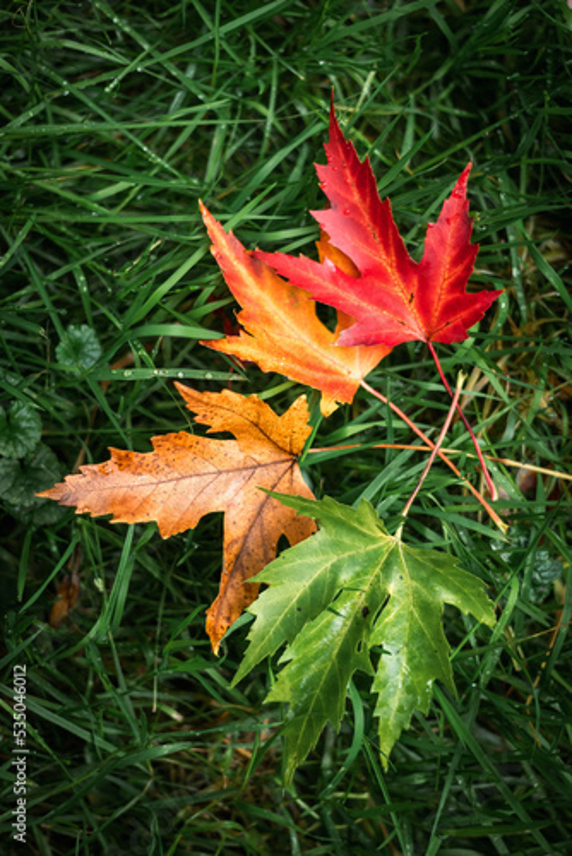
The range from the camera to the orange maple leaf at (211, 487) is 26.7 cm.
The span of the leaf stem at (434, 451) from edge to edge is 0.2 cm.
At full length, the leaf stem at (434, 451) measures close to 6.1 cm.
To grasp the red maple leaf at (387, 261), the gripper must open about 7.5 cm.
